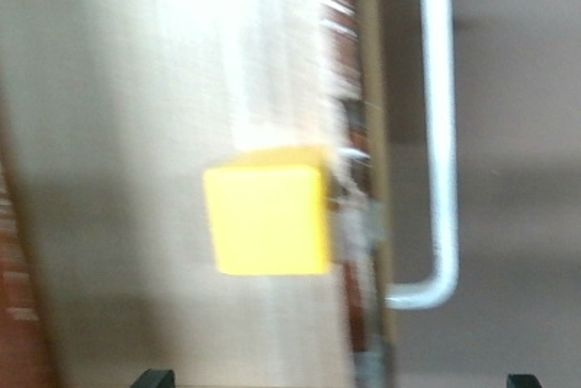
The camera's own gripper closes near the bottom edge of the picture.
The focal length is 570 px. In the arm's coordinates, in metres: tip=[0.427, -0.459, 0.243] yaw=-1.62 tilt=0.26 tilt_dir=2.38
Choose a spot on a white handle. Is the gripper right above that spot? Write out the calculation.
White handle: pixel (432, 291)
Where the gripper would land: (384, 266)
Error right in the image ≈ 0.019 m
Error up in the image ≈ -0.024 m
Image right, in the arm's axes = (cos(yaw), sin(yaw)) = (cos(-1.62), sin(-1.62)) = (-0.049, -0.999)
Image up, in the arm's axes = (-sin(yaw), cos(yaw)) = (0.999, -0.049)
Move = error right × image right + error up × image up = 0.019 × (-0.049, -0.999) + (-0.024) × (0.999, -0.049) = (-0.025, -0.018) m
Target = tip + move = (0.427, -0.459) + (-0.025, -0.018) = (0.402, -0.477) m
Distance to move = √((-0.025)² + (-0.018)²) = 0.031 m
Lined up (within 0.02 m)? 0.031 ≥ 0.02, so no
